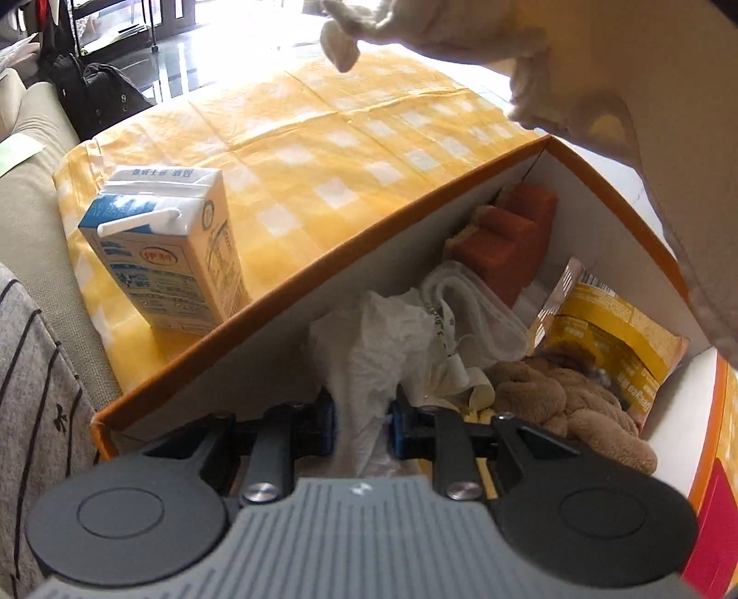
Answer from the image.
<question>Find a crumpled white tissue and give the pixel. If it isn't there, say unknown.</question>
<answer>x=369, y=341</answer>
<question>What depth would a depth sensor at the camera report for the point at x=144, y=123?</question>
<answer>about 272 mm</answer>
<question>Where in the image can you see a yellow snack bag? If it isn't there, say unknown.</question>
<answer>x=609, y=341</answer>
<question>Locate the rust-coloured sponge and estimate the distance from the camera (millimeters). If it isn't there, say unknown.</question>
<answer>x=512, y=240, 174 mm</answer>
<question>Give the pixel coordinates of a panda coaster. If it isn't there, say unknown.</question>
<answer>unknown</answer>
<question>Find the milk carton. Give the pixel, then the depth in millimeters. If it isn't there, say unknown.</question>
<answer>x=171, y=249, 118 mm</answer>
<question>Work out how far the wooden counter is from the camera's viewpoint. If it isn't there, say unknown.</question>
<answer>unknown</answer>
